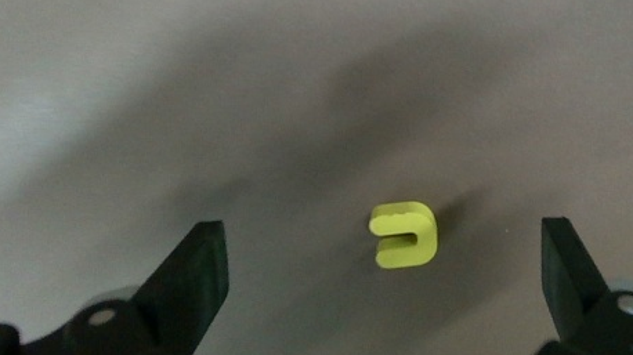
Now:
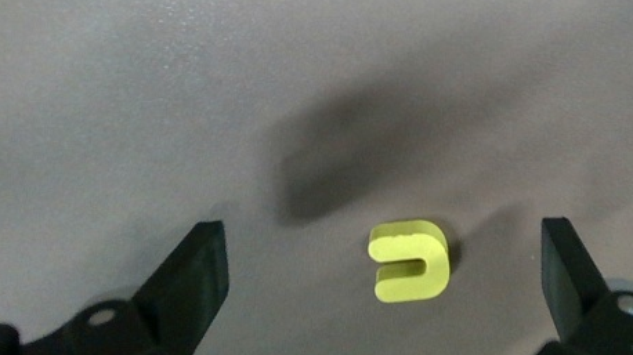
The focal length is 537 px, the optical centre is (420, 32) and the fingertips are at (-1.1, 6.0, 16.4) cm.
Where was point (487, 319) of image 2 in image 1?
[470, 282]
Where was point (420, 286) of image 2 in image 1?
[413, 255]
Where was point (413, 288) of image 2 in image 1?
[407, 256]
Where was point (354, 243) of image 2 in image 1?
[358, 214]
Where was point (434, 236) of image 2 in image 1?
[424, 215]
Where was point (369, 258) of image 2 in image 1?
[371, 232]
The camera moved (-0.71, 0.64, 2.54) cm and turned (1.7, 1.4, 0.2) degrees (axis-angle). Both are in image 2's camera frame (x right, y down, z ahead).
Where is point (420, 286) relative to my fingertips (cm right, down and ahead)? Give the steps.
In image 1: (413, 255)
Lens distortion: small
Corrected for the turn = (413, 255) rotated by (-1.7, -1.4, -0.2) degrees = (401, 274)
Disparity in x = 401 - 420 = -19 px
Pixels from centre = 401 - 420 = -19 px
Depth = (focal length · move right - pixels from centre · move ahead) / disparity = (537 · (-0.71) - (-19) · 2.54) / (-19) = (-381.27 - (-48.26)) / (-19) = -333.01 / (-19) = 17.5 cm
Right of the camera = (x - centre x) · depth / focal length = (420 - 420) · 17.5 / 537 = 0.0 cm
Down from the camera = (y - centre y) · depth / focal length = (286 - 32) · 17.5 / 537 = 8.3 cm
From the fingertips = (right, down, depth) - fingertips = (0.0, 8.3, 17.5) - (-1.1, 6.0, 16.4) = (1.1, 2.3, 1.1) cm
Between the fingers? no
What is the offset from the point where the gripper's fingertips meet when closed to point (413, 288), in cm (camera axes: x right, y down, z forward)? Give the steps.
In image 1: (407, 256)
Lens distortion: small
Corrected for the turn = (407, 256) rotated by (-1.7, -1.4, -0.2) degrees = (394, 275)
Disparity in x = 394 - 413 = -19 px
Pixels from centre = 394 - 420 = -26 px
Depth = (focal length · move right - pixels from centre · move ahead) / disparity = (537 · (-0.71) - (-26) · 2.54) / (-19) = (-381.27 - (-66.04)) / (-19) = -315.23 / (-19) = 16.6 cm
Right of the camera = (x - centre x) · depth / focal length = (413 - 420) · 16.6 / 537 = -0.2 cm
Down from the camera = (y - centre y) · depth / focal length = (288 - 32) · 16.6 / 537 = 7.9 cm
From the fingertips = (right, down, depth) - fingertips = (-0.2, 7.9, 16.6) - (-1.1, 6.0, 16.4) = (0.9, 1.9, 0.2) cm
Between the fingers? no
